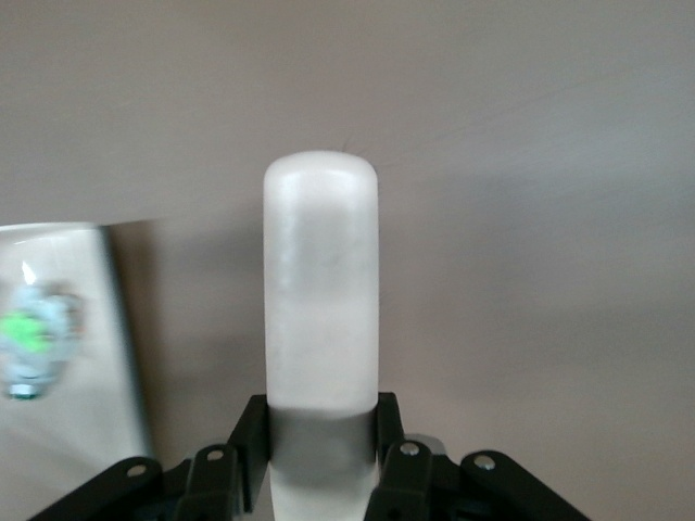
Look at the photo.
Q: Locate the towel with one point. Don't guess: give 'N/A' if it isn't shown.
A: N/A
Q: From where this photo was taken, how far away is the surface at (344, 217), in cm? Round it.
A: 14 centimetres
Q: Can you tell how far the pale rounded handle is from the camera, in cm? Round it. Don't guess: give 'N/A' if it isn't shown.
A: 14 centimetres
